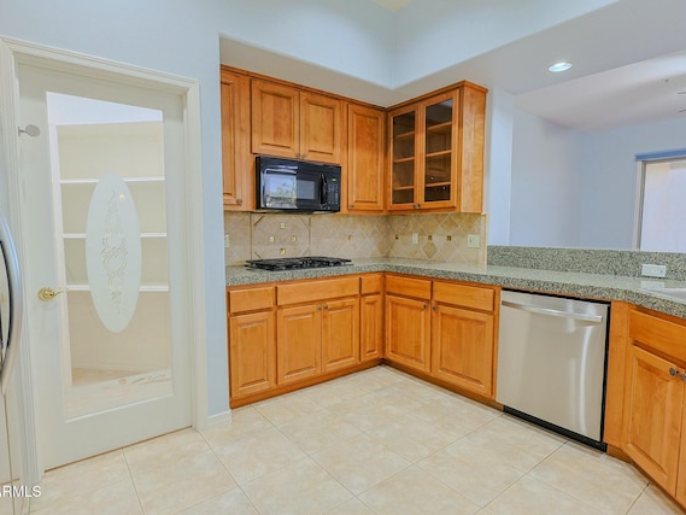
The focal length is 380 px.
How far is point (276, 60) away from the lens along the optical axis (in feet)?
8.18

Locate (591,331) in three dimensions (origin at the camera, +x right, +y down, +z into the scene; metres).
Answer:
(1.33, 0.39, 2.04)

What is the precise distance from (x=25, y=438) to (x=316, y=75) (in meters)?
2.70

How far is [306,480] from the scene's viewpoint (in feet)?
6.01

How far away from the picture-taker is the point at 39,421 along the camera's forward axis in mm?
1852

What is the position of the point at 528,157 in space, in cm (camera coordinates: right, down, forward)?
(230, -124, 472)

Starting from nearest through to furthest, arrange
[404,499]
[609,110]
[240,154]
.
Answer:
[404,499]
[240,154]
[609,110]

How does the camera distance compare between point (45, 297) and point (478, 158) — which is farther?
point (478, 158)

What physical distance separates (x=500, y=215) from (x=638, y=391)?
170 centimetres

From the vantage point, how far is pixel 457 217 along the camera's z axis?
3.36 metres

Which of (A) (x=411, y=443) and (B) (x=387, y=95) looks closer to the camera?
(A) (x=411, y=443)

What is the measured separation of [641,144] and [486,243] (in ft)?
12.0

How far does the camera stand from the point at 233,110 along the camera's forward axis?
2.62 meters

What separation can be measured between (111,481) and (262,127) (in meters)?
2.30

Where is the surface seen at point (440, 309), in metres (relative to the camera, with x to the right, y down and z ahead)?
(0.71, 0.38, 2.77)

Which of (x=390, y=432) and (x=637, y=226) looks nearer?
(x=390, y=432)

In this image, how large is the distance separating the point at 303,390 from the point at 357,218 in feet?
5.57

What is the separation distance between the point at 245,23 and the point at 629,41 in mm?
2242

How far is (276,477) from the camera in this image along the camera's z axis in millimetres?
1857

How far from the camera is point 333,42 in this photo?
8.66ft

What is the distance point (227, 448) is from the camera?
82.3 inches

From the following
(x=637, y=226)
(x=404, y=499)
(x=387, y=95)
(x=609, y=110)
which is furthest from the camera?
(x=637, y=226)

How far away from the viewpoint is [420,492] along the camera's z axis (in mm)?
1754
